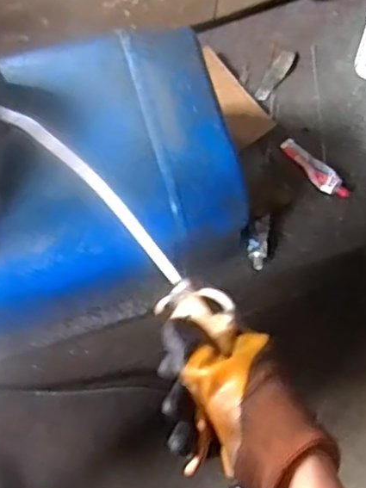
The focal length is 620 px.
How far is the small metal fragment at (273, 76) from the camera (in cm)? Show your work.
Edges: (289, 51), (258, 101)
Physical size ≈ 9.3 cm
Size in the image = √((289 - 258)² + (101 - 51)²) = 59 px
Distance = focal length · physical size / size in the image = 620 · 9.3 / 59 = 97.7 cm
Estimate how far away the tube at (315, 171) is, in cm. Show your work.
Edges: (283, 141), (346, 197)
Physical size ≈ 12.3 cm
Size in the image = √((346 - 283)² + (197 - 141)²) = 84 px
Distance = focal length · physical size / size in the image = 620 · 12.3 / 84 = 90.8 cm
